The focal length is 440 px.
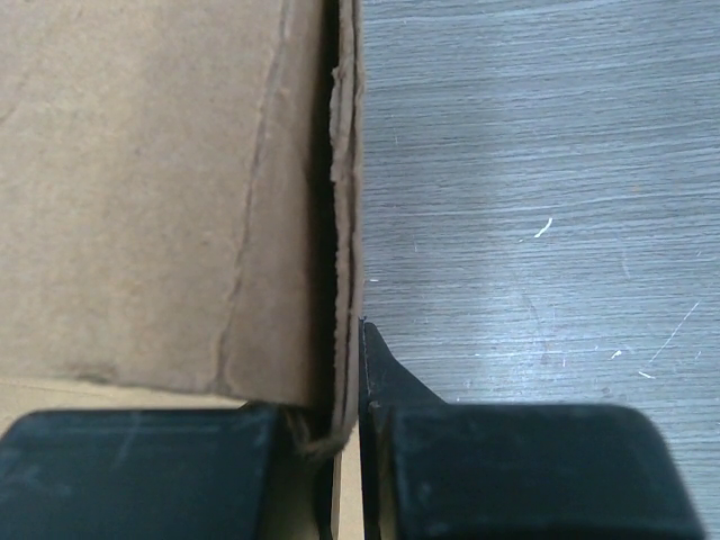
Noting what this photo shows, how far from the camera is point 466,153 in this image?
0.220m

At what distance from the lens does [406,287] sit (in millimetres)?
226

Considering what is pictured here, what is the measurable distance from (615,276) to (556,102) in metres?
0.090

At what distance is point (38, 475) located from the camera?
0.104 ft

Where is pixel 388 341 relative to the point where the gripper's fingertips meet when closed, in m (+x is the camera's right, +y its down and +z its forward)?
(0.020, 0.016, 0.079)

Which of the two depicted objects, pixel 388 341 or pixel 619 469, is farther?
pixel 388 341

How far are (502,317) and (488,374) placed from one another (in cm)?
3.0

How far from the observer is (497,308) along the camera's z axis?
22.2 cm

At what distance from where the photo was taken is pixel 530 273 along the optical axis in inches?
8.67

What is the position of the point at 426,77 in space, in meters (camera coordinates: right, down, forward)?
(0.037, -0.099, 0.220)

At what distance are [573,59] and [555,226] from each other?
0.269ft

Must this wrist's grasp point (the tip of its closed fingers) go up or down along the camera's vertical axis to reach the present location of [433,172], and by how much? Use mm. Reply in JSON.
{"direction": "up", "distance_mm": 69}

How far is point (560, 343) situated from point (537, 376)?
0.066 feet

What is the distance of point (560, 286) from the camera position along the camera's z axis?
21.9 centimetres

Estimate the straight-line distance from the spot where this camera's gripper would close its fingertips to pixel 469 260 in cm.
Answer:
9.8

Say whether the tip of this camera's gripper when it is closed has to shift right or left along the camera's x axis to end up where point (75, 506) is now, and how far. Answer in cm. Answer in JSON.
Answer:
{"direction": "left", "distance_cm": 1.7}

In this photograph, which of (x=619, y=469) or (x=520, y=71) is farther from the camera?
(x=520, y=71)

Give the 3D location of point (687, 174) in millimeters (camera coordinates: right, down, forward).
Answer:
(162, -49, 211)

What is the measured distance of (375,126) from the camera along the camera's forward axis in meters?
0.224

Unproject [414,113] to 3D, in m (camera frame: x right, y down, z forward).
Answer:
(0.030, -0.081, 0.221)

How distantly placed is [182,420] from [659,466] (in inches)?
1.40

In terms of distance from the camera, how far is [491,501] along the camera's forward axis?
0.030m

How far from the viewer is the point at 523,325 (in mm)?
222

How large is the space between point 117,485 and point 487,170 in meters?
0.217
